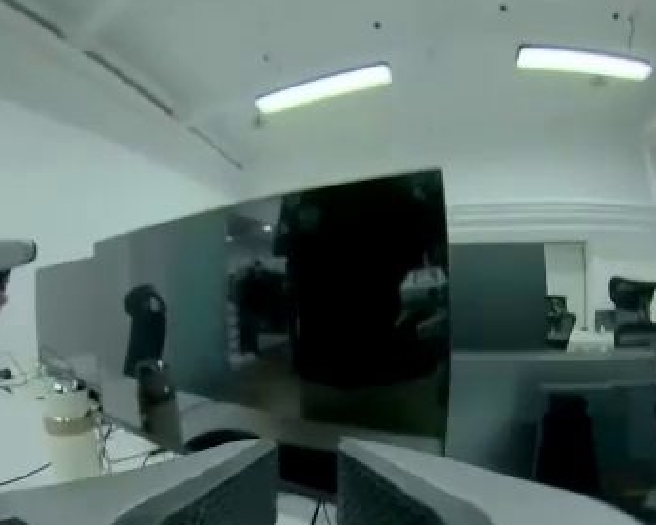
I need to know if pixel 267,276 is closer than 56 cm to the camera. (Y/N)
Y

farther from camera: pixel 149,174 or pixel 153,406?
pixel 149,174

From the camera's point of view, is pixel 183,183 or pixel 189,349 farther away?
pixel 183,183

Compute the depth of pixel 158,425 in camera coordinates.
38.3 cm

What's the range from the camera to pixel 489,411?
40.1 cm

